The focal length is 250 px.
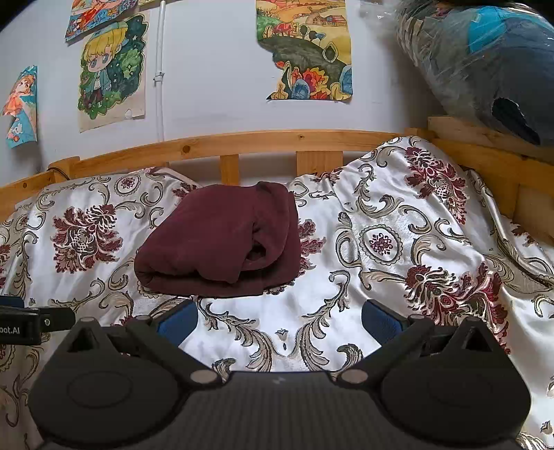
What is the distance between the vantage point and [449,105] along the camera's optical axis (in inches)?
17.43

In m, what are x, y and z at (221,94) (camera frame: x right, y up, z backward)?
(-0.158, 0.393, -0.603)

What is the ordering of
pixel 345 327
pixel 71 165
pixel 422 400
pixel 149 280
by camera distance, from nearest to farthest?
pixel 422 400
pixel 345 327
pixel 149 280
pixel 71 165

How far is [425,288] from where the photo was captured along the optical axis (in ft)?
0.906

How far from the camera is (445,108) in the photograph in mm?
496

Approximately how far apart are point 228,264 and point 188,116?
0.520m

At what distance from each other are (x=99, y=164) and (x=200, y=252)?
0.540 m

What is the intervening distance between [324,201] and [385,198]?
0.371 ft

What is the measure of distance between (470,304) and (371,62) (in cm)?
68.7

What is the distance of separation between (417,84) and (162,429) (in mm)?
877

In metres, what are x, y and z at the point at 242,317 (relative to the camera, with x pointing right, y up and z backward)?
(-0.046, -0.094, -0.299)

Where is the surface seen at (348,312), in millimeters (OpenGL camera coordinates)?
(82, -87, -292)

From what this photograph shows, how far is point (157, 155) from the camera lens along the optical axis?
58.7cm

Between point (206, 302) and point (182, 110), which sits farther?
point (182, 110)

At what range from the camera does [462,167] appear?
47.3 cm

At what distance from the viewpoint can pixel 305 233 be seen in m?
0.414

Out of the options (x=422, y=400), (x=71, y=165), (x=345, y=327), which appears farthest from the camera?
(x=71, y=165)

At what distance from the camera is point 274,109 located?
62.8cm

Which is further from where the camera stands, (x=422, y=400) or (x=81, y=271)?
(x=81, y=271)

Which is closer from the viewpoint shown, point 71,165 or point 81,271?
point 81,271

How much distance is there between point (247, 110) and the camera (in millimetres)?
624

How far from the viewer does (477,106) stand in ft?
1.082

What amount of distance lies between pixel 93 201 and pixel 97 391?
560 mm
